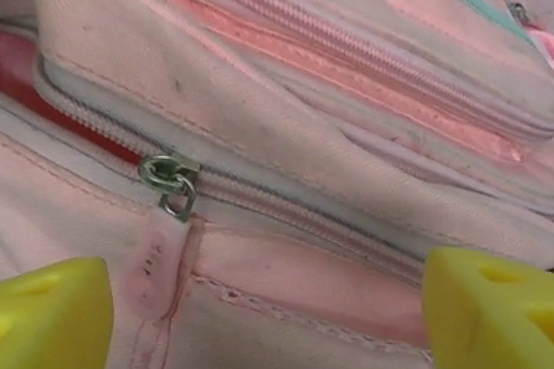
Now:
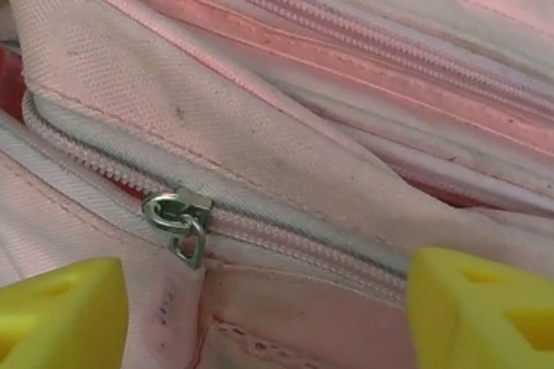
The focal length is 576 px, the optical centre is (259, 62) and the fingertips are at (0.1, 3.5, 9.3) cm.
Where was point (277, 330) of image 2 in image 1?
[248, 280]
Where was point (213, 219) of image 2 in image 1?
[200, 181]
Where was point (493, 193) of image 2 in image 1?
[424, 169]
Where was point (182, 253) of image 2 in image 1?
[171, 209]
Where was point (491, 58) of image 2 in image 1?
[425, 58]
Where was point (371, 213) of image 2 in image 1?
[336, 175]
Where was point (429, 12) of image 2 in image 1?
[376, 17]
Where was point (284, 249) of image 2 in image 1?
[259, 208]
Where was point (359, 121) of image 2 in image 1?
[320, 103]
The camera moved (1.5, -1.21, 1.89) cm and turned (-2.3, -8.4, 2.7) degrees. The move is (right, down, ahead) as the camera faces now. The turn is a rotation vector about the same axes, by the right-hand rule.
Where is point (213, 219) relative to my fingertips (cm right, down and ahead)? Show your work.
Same point in image 1: (200, 181)
Lens distortion: small
Without the rotation = (200, 181) rotated by (2.3, 8.4, -2.7) degrees = (290, 157)
Shift in x = 290 - 213 = 77 px
Pixels from centre = 290 - 259 = 31 px
Depth = (focal length · move right - pixels from centre · move ahead) / shift = (576 · 1.5 - 31 · 1.89) / 77 = (864 - 58.59) / 77 = 805.41 / 77 = 10.5 cm
Right of the camera = (x - centre x) · depth / focal length = (213 - 259) · 10.5 / 576 = -0.8 cm
Down from the camera = (y - centre y) · depth / focal length = (219 - 62) · 10.5 / 576 = 2.9 cm
Offset = (right, down, depth) - fingertips = (-0.8, 2.9, 10.5) - (0.1, 3.5, 9.3) = (-0.9, -0.6, 1.2) cm
Would the fingertips close on that exact spot? maybe
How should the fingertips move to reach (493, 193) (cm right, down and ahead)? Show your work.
Same point in image 1: (424, 169)
Lens distortion: small
Without the rotation = (424, 169) rotated by (2.3, 8.4, -2.7) degrees = (523, 140)
Shift in y = 140 - 193 = -53 px
Pixels from centre = 140 - 62 = 78 px
Depth = (focal length · move down - pixels from centre · move ahead) / shift = (576 · (-1.21) - 78 · 1.89) / (-53) = (-696.96 - 147.42) / (-53) = -844.38 / (-53) = 15.9 cm
Right of the camera = (x - centre x) · depth / focal length = (493 - 259) · 15.9 / 576 = 6.5 cm
Down from the camera = (y - centre y) · depth / focal length = (193 - 62) · 15.9 / 576 = 3.6 cm
Offset = (right, down, depth) - fingertips = (6.5, 3.6, 15.9) - (0.1, 3.5, 9.3) = (6.4, 0.1, 6.6) cm
Would the fingertips close on that exact spot? no
